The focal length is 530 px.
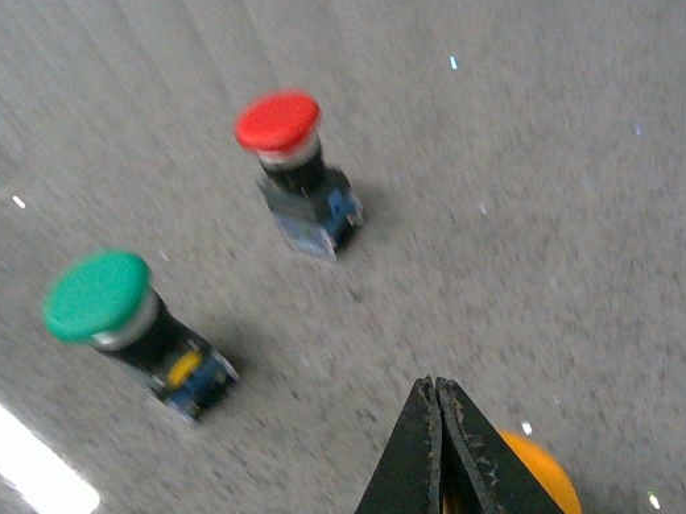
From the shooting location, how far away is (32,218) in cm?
36.9

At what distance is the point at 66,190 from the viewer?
382mm

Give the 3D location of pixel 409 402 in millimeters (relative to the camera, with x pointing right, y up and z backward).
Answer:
(11, -25, -88)

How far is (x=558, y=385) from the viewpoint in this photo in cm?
20.5

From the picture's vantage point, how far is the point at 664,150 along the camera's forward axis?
275mm

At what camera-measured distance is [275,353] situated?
24.8 centimetres

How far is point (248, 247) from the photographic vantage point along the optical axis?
0.300m

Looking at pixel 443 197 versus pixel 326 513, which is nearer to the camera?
pixel 326 513

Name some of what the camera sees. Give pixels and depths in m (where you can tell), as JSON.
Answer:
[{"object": "yellow button", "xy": [548, 485]}, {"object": "green button", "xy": [96, 295], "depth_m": 0.188}]

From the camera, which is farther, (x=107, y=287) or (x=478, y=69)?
(x=478, y=69)

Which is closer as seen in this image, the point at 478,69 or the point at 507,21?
the point at 478,69

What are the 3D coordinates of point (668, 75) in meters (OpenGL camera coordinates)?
(0.200, 0.112, -0.314)

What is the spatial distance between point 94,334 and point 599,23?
1.243 feet

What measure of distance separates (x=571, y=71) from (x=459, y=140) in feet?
0.312

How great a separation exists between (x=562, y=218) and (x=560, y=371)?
0.087 meters

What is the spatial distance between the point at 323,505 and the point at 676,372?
147mm

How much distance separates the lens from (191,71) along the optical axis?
45.8 cm

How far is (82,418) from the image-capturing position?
0.818ft
